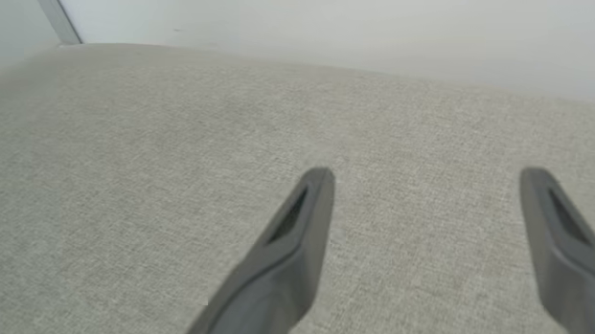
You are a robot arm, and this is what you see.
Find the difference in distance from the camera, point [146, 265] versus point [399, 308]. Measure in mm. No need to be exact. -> About 63 mm
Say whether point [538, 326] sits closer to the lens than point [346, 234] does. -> Yes
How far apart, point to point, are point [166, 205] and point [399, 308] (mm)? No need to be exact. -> About 158 mm
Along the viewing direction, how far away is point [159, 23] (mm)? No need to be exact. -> About 820 mm
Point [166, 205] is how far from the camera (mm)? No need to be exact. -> About 299 mm
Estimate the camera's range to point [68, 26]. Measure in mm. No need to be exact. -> About 981 mm
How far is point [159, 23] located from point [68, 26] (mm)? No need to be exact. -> About 258 mm
